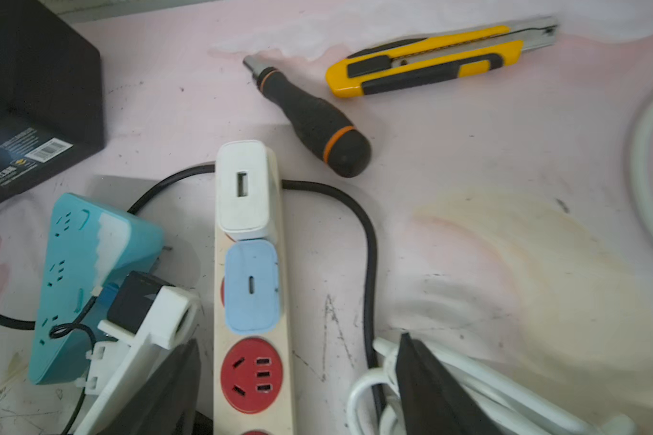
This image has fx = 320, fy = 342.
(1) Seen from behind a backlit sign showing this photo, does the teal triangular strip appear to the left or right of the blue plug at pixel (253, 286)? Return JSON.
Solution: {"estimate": "right"}
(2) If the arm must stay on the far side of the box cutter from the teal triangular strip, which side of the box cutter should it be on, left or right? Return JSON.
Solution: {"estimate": "right"}
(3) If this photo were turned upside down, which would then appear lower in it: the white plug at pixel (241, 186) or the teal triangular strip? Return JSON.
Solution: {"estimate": "the white plug"}
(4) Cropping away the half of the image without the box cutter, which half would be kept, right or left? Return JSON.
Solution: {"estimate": "right"}
